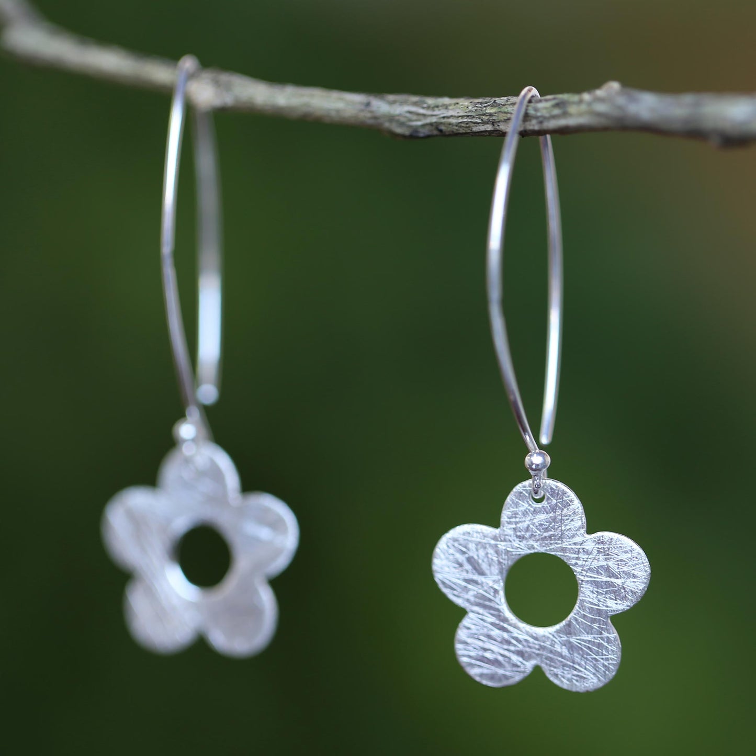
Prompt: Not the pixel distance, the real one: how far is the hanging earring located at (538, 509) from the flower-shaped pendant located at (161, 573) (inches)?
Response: Roughly 1.7 in

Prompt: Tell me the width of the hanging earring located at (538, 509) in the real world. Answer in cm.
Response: Roughly 1.7 cm

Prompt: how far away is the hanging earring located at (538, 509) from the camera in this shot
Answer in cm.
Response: Roughly 11.5 cm

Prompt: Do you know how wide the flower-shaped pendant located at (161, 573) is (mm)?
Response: Roughly 20 mm

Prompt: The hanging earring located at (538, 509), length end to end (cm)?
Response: Roughly 4.9 cm

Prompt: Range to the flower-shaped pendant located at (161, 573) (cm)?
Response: Roughly 13.8 cm

